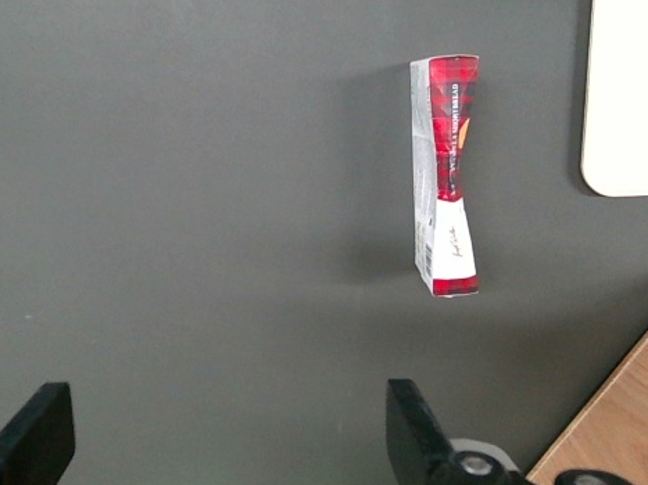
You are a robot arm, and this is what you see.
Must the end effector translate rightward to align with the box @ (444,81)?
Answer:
Yep
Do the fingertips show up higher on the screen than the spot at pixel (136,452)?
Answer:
Yep
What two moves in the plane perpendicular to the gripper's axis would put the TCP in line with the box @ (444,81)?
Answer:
Right by 16.1 cm, up by 11.3 cm
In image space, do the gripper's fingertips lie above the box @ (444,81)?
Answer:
Nope
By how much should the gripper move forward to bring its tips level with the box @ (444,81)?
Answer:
29.6 cm
